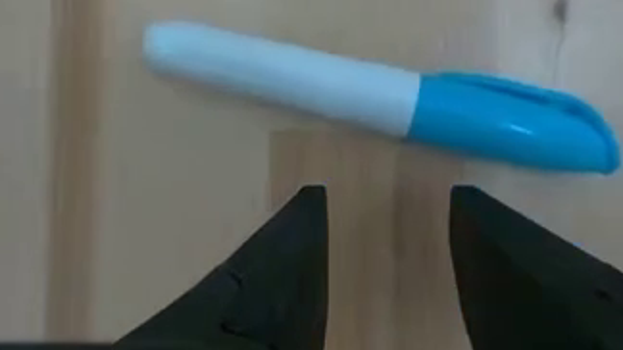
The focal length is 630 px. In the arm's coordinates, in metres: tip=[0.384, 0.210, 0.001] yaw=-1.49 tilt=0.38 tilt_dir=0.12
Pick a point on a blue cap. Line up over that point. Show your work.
Blue cap: at (512, 124)
Going straight down, the gripper lands at: (385, 197)
Offset right in the image ≈ 0.022 m
Offset up in the image ≈ 0.014 m
Image right, in the arm's axes = (cos(yaw), sin(yaw)) = (cos(-1.49), sin(-1.49)) = (0.081, -0.997)
Image up, in the arm's axes = (-sin(yaw), cos(yaw)) = (0.997, 0.081)
Move = offset right * image right + offset up * image up = 0.022 * (0.081, -0.997) + 0.014 * (0.997, 0.081) = (0.016, -0.021) m
Target = tip + move = (0.384, 0.210) + (0.016, -0.021) = (0.400, 0.189) m
Length of the move = sqrt(0.016^2 + (-0.021)^2) = 0.026 m
Lined up before moving (within 0.02 m)? 0.026 >= 0.02, so no
